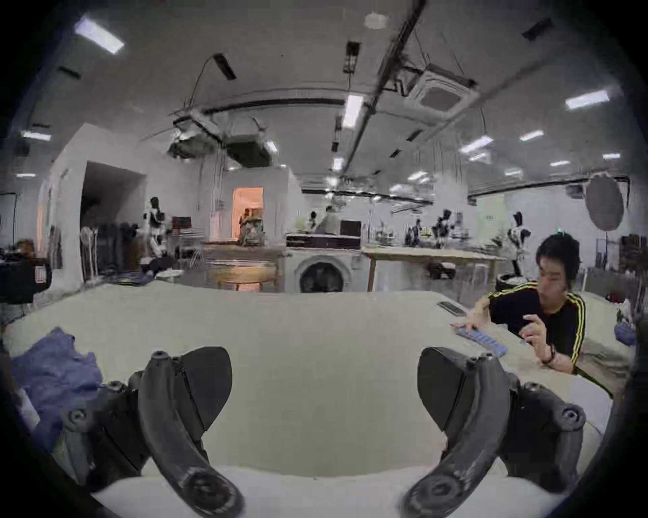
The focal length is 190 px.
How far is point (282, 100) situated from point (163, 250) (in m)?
3.927

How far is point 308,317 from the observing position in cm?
69.4

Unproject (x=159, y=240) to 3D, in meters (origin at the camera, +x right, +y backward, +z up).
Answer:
(-3.257, -2.877, 0.358)

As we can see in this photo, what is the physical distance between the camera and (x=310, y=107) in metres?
5.080

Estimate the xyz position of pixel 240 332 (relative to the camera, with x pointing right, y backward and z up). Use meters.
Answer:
(-0.265, -0.541, -0.233)

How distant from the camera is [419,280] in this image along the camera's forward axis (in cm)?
397.5

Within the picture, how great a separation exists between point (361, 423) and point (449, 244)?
14.392 ft

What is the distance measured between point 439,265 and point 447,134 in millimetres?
5248

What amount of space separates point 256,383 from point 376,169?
9.346 meters

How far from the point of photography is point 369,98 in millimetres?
3060

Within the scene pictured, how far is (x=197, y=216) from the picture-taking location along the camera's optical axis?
5.283 metres

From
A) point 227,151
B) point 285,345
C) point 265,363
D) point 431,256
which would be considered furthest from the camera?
point 227,151

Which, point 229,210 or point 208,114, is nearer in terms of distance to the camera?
point 208,114

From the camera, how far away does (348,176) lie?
26.796ft

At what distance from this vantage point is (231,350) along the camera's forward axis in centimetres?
44.3

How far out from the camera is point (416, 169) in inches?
289.93

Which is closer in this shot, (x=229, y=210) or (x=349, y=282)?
(x=349, y=282)

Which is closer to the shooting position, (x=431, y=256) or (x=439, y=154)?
(x=431, y=256)

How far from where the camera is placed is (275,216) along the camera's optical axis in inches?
245.20

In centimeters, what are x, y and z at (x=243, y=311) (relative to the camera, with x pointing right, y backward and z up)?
(-31.7, -69.9, -20.9)

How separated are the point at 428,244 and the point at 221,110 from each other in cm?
729.8

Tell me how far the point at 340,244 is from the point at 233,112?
6848mm

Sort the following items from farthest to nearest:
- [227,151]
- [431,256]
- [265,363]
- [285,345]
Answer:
[227,151], [431,256], [285,345], [265,363]
